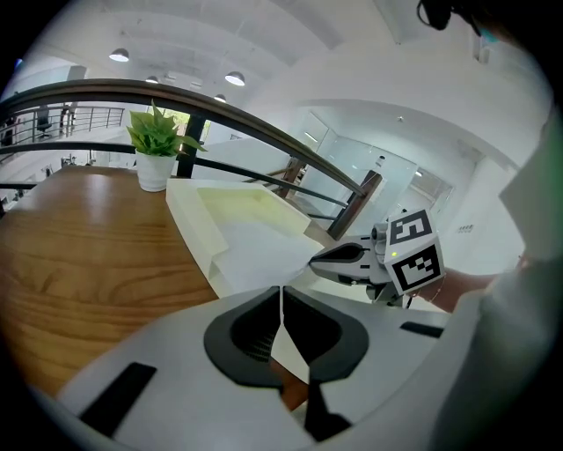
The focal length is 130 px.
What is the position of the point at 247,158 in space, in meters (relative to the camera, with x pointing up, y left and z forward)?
(1.007, 0.509, 1.884)

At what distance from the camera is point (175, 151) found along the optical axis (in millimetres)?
245

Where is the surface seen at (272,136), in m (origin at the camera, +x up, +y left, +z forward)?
(0.383, 0.038, 0.519)

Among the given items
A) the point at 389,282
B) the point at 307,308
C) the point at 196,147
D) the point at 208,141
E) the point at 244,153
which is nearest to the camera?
the point at 307,308

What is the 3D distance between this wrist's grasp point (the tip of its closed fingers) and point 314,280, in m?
0.189

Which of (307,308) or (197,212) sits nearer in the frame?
(307,308)

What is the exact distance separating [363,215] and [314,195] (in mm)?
2843

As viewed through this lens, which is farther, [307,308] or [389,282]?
[389,282]

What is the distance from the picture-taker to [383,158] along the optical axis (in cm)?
114.1

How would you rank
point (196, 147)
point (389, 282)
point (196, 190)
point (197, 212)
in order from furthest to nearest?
point (196, 147)
point (196, 190)
point (197, 212)
point (389, 282)

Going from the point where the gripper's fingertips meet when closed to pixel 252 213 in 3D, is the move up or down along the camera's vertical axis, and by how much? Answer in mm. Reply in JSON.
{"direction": "up", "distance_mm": 84}

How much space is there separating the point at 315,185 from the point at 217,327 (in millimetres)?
4115

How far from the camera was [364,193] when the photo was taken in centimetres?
132.9

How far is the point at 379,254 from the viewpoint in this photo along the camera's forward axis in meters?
0.153

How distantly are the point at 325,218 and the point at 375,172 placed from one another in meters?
0.830

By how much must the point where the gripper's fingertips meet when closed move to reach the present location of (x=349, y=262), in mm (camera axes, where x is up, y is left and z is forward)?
(-5, -97, 75)

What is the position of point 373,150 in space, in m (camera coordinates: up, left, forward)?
(1.982, -2.486, 2.884)

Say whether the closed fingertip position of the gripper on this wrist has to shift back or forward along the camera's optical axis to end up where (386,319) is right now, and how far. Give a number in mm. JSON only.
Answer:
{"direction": "back", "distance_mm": 63}

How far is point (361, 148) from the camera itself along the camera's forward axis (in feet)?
10.263

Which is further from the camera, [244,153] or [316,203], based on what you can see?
[316,203]

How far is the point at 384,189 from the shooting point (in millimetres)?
2724

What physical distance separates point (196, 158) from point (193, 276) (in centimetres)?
48.2

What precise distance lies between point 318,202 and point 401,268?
396.4 centimetres

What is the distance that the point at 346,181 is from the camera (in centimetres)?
101.3

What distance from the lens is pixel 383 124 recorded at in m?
2.328

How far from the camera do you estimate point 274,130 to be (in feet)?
1.669

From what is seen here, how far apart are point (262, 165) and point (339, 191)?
7.452 ft
